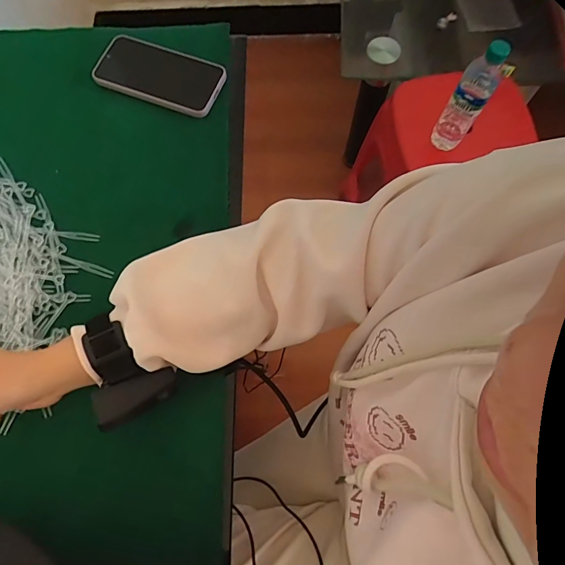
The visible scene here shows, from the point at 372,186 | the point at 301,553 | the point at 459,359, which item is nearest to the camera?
the point at 459,359

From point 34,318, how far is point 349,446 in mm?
344

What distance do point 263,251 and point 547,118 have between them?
1032 mm

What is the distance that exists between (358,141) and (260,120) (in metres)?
0.545

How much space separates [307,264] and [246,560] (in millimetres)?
382

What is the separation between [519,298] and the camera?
0.795 feet

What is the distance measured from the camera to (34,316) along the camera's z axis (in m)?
0.433

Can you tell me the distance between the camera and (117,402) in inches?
13.79

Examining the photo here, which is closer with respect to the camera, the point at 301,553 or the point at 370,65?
the point at 301,553

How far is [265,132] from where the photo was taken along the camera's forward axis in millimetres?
1656

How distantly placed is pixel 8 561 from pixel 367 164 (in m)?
1.026

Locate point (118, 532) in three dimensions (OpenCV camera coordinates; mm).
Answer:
(-172, 263, 431)

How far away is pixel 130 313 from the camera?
35.4 cm

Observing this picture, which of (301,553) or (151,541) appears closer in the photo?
(151,541)

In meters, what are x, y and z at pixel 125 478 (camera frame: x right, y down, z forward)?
(-0.173, 0.215, 0.452)

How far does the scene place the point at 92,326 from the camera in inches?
14.63

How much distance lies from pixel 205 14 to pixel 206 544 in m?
1.512

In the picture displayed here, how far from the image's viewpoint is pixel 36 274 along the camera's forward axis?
44.2 cm

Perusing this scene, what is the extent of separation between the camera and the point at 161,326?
361mm

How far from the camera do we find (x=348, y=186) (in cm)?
122.4

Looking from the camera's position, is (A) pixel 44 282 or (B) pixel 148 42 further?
(B) pixel 148 42

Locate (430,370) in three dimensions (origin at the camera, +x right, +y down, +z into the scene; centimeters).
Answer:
(9.1, 5.4, 25.2)

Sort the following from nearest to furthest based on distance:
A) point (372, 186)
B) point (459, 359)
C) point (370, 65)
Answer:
point (459, 359)
point (370, 65)
point (372, 186)
